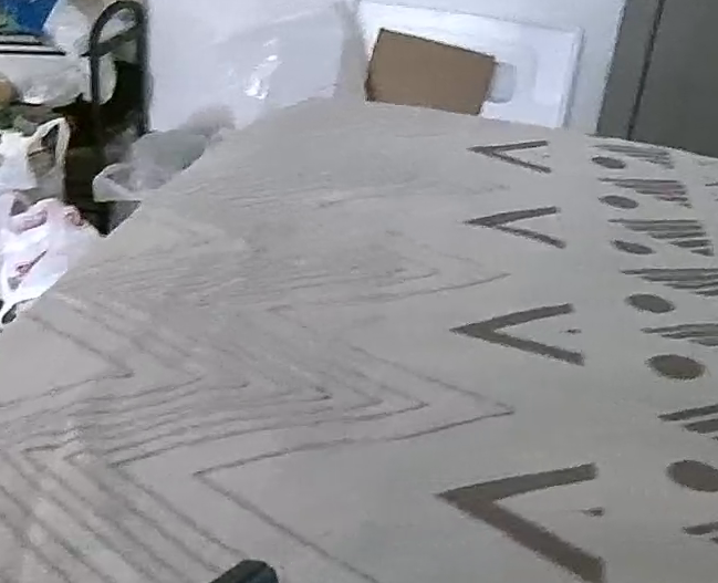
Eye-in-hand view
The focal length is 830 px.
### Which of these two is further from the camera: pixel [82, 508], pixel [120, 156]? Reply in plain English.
That's pixel [120, 156].

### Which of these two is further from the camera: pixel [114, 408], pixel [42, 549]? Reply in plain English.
That's pixel [114, 408].

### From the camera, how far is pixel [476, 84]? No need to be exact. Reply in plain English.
Pixel [476, 84] sits about 1.6 metres away.

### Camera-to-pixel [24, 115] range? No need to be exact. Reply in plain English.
Its depth is about 1.5 metres.

